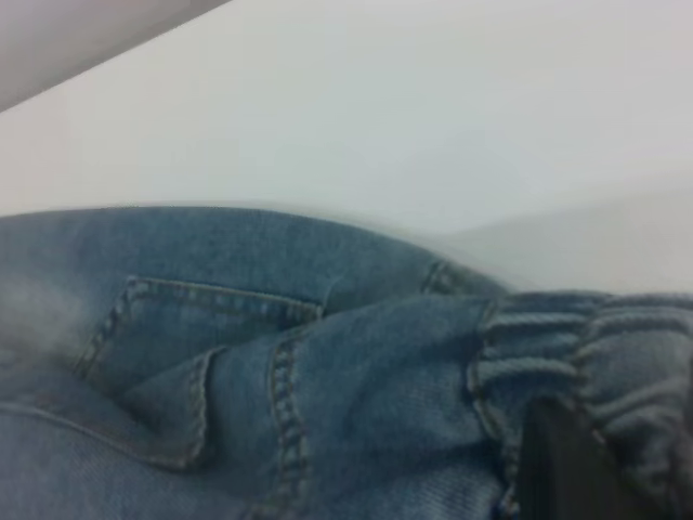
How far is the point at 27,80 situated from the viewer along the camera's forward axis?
18.68 inches

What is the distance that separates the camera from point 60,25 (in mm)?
425

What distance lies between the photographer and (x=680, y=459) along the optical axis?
0.335 ft

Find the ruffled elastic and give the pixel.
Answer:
[606,358]

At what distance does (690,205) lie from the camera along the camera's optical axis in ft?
0.605

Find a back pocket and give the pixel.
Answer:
(193, 322)

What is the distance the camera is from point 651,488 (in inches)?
4.31

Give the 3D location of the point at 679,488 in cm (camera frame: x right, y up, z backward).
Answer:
(5.2, -3.4, -10.1)

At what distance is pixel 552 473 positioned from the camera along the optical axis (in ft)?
0.316

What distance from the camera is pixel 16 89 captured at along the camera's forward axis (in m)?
0.483

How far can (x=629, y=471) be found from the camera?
0.116m

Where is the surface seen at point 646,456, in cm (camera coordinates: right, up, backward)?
(5.1, -3.2, -11.1)
